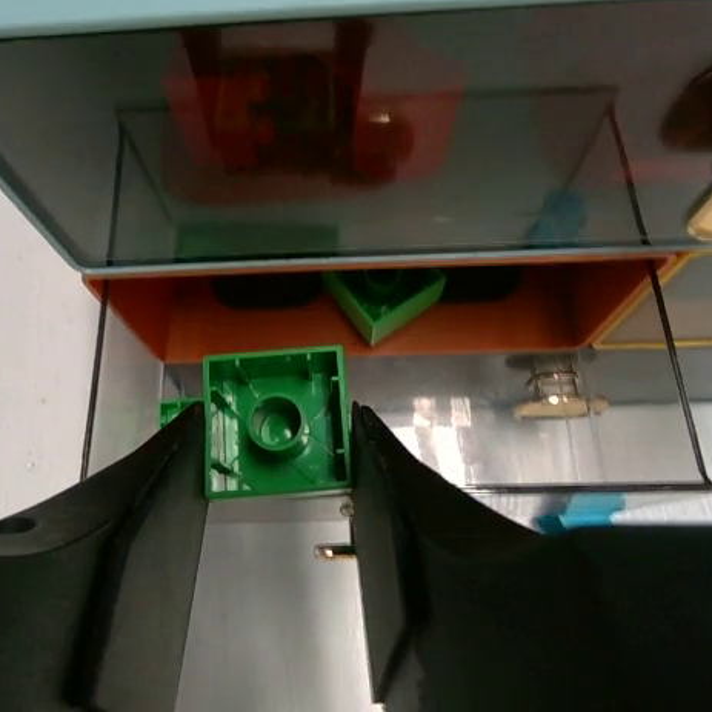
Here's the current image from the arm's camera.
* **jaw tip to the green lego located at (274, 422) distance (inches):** 0.4
